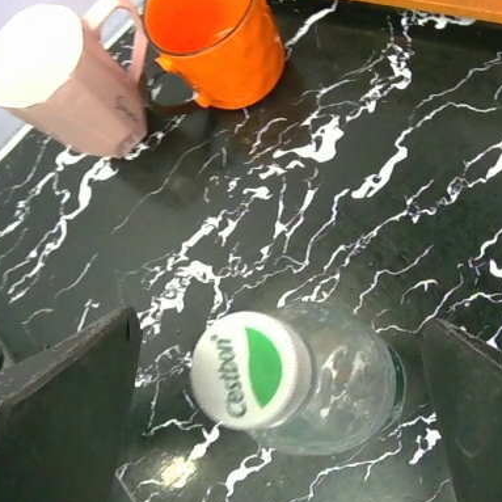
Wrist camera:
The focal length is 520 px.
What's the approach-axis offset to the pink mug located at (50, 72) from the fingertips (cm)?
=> approx. 24.9 cm
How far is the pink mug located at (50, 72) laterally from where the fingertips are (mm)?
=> left 158 mm
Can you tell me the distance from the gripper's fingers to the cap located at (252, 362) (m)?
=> approx. 0.015 m
